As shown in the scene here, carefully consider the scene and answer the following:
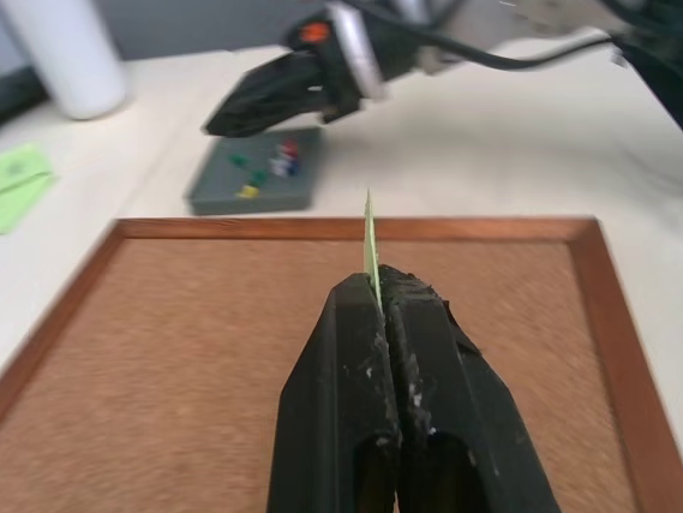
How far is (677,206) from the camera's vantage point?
0.275m

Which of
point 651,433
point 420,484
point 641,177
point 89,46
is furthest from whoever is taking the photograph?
point 89,46

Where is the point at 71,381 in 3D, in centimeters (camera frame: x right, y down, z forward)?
(-13.0, 6.0, 22.6)

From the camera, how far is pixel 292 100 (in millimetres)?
303

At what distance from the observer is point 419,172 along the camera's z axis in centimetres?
33.0

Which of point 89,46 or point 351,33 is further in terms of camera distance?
point 89,46

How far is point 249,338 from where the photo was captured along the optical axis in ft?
0.754

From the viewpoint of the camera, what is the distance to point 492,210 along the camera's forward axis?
0.292 m

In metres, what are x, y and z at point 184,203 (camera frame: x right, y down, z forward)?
(-0.115, -0.039, 0.345)

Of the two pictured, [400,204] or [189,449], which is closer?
[189,449]

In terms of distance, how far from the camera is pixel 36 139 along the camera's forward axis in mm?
477

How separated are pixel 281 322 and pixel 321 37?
165 mm

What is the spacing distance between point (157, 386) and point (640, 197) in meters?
0.288

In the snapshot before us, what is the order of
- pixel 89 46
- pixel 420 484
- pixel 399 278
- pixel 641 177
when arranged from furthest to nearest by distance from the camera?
pixel 89 46 → pixel 641 177 → pixel 399 278 → pixel 420 484

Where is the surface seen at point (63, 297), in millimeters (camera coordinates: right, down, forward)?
(-158, 23, 267)

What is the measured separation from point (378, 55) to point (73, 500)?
26.1 centimetres

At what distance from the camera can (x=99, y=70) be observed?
472 millimetres

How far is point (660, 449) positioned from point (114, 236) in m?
0.302

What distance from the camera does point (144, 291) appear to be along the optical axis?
264 mm

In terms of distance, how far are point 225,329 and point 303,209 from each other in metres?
0.111

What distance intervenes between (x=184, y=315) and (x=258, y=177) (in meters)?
0.133

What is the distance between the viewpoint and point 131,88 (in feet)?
1.782

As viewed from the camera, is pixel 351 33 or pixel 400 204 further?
pixel 400 204
